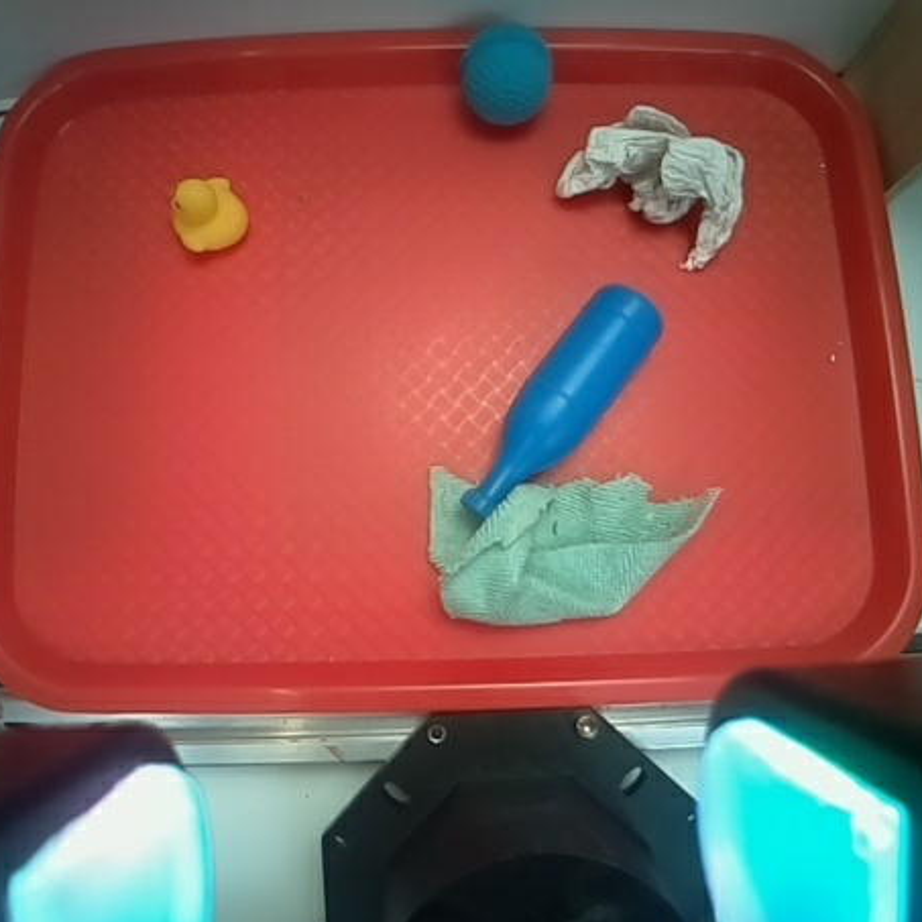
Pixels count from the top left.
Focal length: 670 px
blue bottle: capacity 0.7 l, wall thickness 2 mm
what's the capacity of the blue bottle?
the blue bottle's capacity is 0.7 l.
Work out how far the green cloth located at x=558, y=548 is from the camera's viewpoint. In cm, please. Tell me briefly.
26.3 centimetres.
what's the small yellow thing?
it's a yellow toy duck.
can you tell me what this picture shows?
a red tray seen from above with a blue bottle, a toy duck, a blue ball, a green cloth and a crumpled white cloth on it, with parts of a gripper at the bottom.
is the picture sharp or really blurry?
fairly sharp, slightly soft
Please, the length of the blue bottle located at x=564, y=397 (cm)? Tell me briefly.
Around 10.9 centimetres, longest side.
